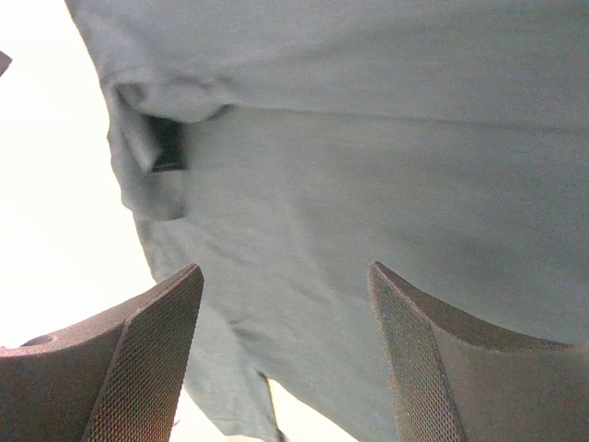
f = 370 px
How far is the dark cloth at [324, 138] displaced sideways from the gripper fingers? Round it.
Roughly 2 centimeters to the right for the dark cloth at [324, 138].
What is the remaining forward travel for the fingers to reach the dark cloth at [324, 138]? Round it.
About 9 centimeters, forward only.
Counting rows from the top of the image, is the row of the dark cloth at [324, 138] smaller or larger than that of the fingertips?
The row number is smaller for the dark cloth at [324, 138].
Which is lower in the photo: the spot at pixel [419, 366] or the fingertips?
In the photo, the spot at pixel [419, 366] appears lower than the fingertips.
